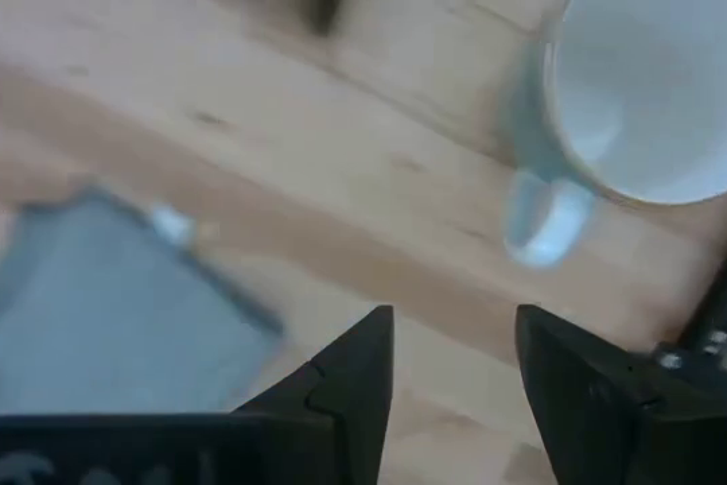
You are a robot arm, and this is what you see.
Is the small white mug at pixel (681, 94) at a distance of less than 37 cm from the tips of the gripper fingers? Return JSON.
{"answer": true}
